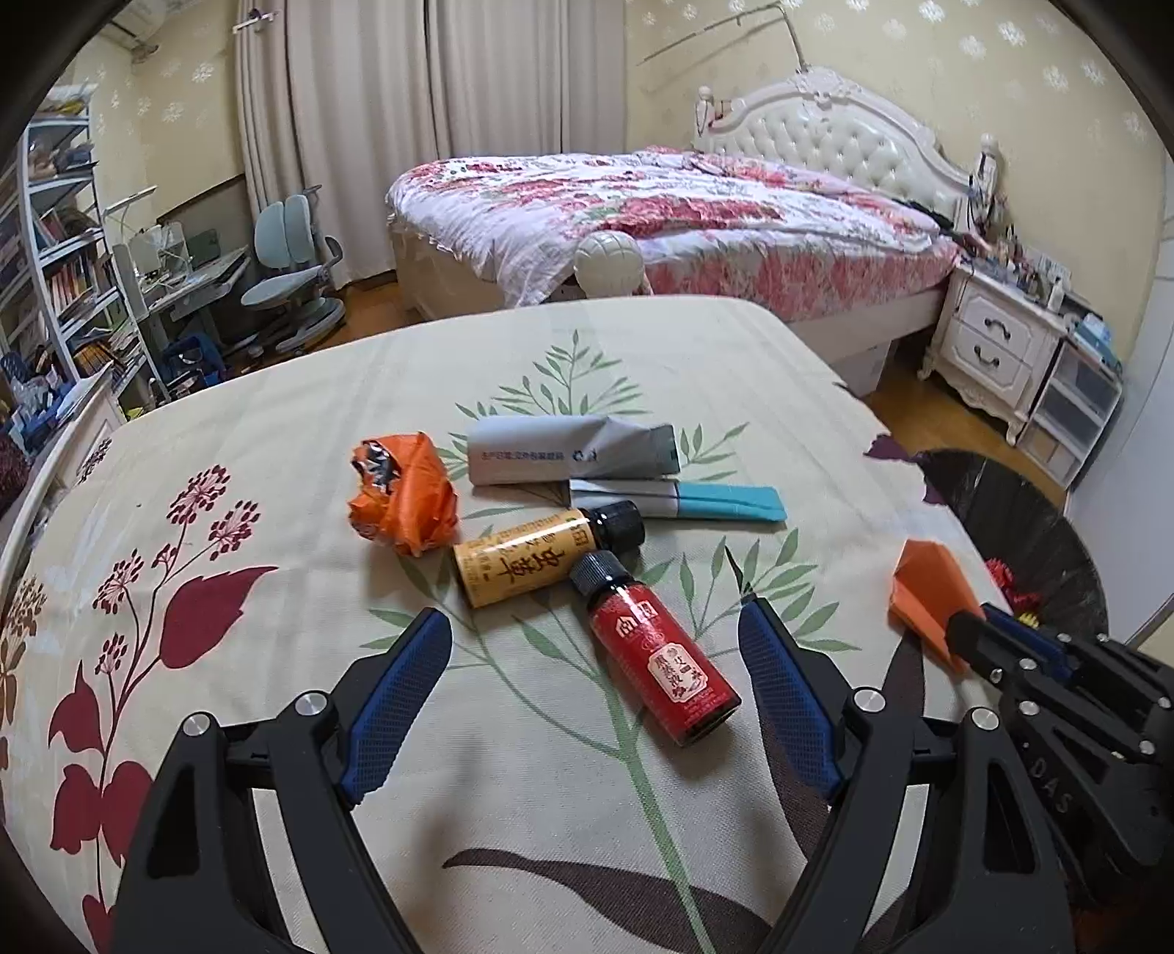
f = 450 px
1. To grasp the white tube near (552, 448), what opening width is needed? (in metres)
Somewhere near 0.025 metres.
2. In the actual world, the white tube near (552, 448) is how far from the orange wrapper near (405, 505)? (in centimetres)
Estimated: 6.6 centimetres.
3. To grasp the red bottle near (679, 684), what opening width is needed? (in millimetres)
Something like 22 millimetres.
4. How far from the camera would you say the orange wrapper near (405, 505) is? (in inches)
It's about 5.9 inches away.
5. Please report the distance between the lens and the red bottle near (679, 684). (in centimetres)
About 11.7 centimetres.
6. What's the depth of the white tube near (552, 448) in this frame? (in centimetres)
The depth is 18.7 centimetres.
